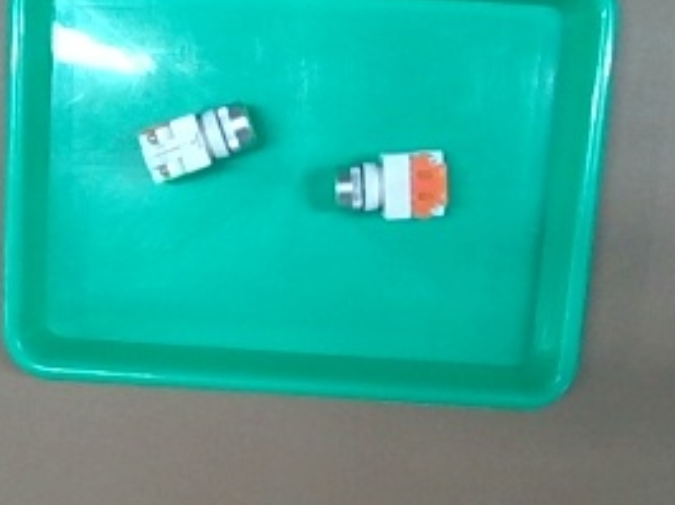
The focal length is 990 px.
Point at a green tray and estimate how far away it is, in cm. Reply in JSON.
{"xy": [303, 369], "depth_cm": 59.0}
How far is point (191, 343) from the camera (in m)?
0.599
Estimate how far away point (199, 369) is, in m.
0.587
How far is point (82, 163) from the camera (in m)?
0.582
